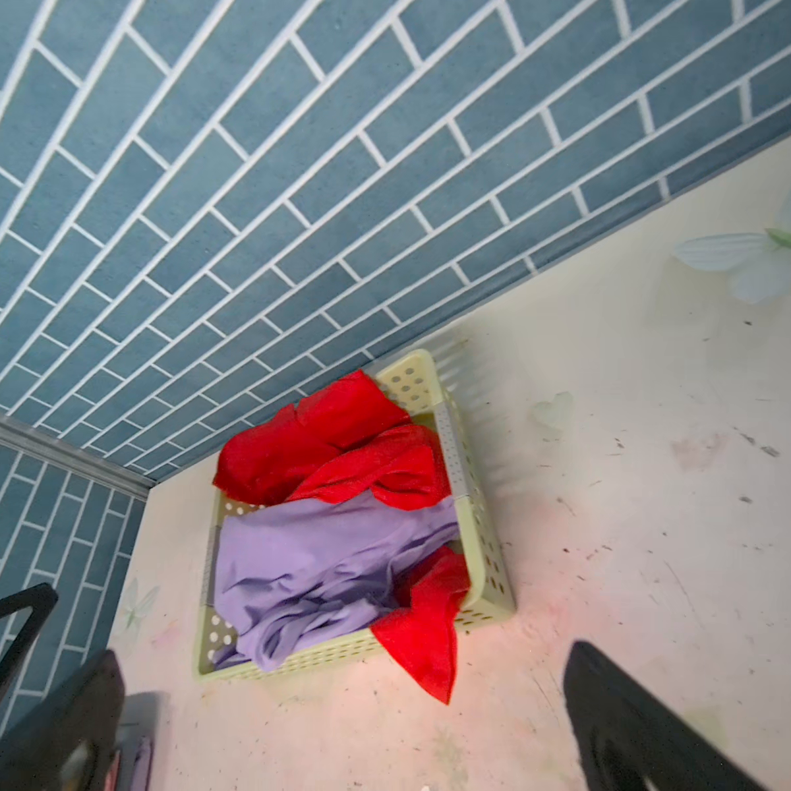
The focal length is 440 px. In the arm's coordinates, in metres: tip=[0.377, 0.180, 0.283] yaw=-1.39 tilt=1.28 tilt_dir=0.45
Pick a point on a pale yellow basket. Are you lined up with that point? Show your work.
Pale yellow basket: at (407, 380)
Spot straight below the gripper: (652, 756)
Gap right in the image ≈ -0.077 m
Gap up in the image ≈ 0.271 m
Image right, in the arm's axes = (cos(yaw), sin(yaw)) = (cos(-1.39), sin(-1.39)) = (0.180, -0.984)
Image up, in the arm's axes = (-sin(yaw), cos(yaw)) = (0.984, 0.180)
Move = gap right × image right + gap up × image up = -0.077 × (0.180, -0.984) + 0.271 × (0.984, 0.180) = (0.253, 0.125) m
Target = tip + move = (0.377, 0.180) + (0.253, 0.125) = (0.630, 0.305) m
Length of the move = √(0.253² + 0.125²) = 0.282 m
Lined up (within 0.02 m)? 0.282 ≥ 0.02, so no
